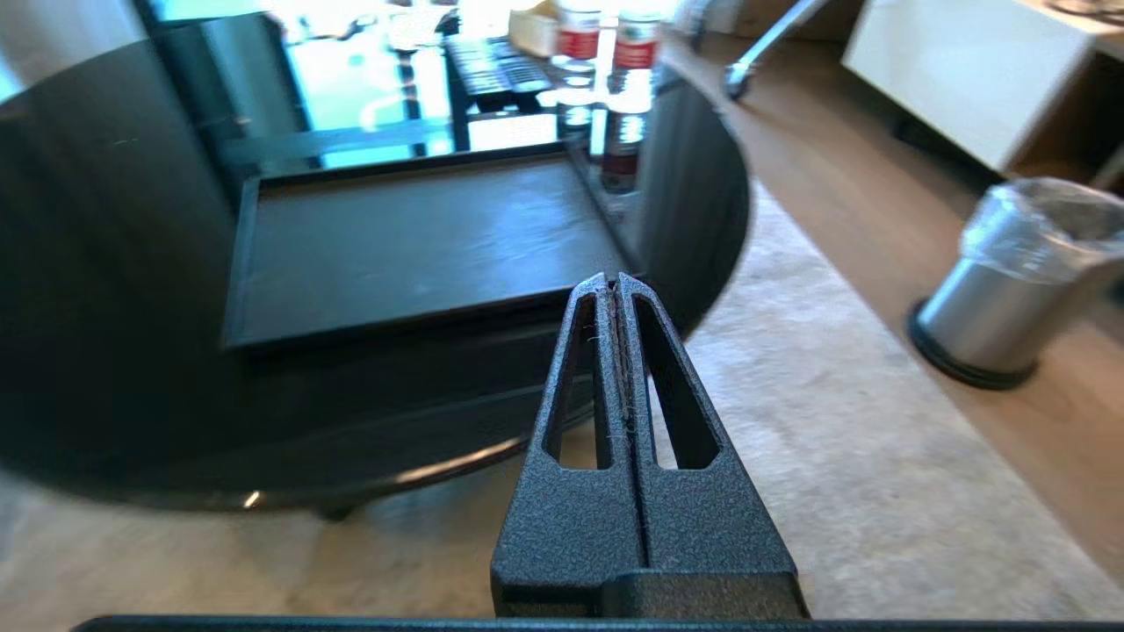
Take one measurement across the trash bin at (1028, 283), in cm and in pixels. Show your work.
True span ~ 20.7 cm
Opposite edges: (961, 241), (1077, 313)
Span in pixels = sqrt((1077 - 961)**2 + (313 - 241)**2) = 137 px
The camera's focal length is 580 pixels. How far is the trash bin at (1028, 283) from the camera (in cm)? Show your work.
Depth = focal length * true span / span in pixels = 580 * 20.7 / 137 = 87.6 cm
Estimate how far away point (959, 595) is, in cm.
78.9
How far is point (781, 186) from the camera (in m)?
1.461
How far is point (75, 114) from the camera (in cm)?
63.7
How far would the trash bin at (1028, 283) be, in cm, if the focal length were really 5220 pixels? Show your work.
Depth = focal length * true span / span in pixels = 5220 * 20.7 / 137 = 788.7 cm
